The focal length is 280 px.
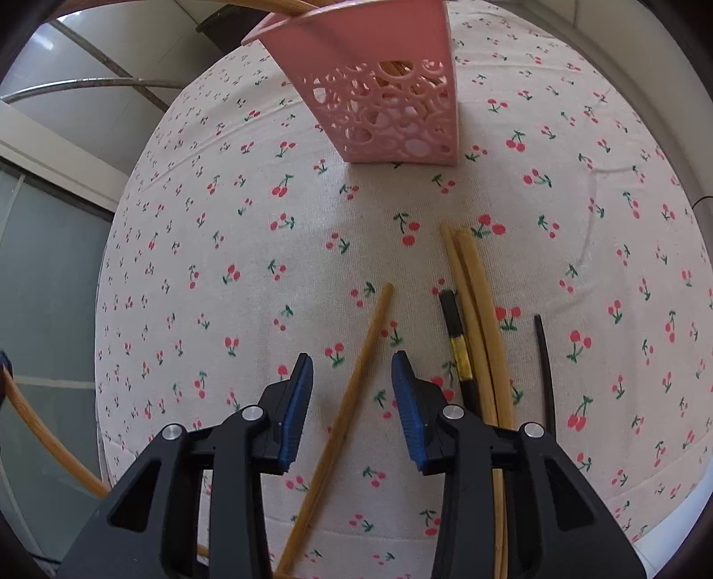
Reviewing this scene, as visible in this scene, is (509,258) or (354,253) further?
(354,253)

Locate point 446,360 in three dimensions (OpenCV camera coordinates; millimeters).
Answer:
(43, 30, 117)

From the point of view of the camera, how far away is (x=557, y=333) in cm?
10.1

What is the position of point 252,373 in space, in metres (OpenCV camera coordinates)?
(-0.057, 0.045, 0.146)

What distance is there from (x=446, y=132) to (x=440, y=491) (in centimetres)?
17.2

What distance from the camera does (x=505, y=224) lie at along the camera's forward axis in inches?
4.67

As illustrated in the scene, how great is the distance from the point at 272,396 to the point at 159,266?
0.19 m

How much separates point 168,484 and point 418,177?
0.17 meters

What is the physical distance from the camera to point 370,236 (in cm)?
14.0

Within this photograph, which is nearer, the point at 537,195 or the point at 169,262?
the point at 537,195

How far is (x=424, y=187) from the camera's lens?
13.6 cm

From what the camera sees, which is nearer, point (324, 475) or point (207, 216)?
point (324, 475)

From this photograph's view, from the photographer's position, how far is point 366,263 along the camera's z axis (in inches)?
5.43

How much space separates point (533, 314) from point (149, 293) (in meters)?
0.28

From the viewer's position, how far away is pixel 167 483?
44 millimetres

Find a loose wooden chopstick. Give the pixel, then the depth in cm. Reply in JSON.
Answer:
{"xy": [357, 379], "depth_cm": 12.7}

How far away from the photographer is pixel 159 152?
10.14 inches

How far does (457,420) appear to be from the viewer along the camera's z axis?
7.3cm
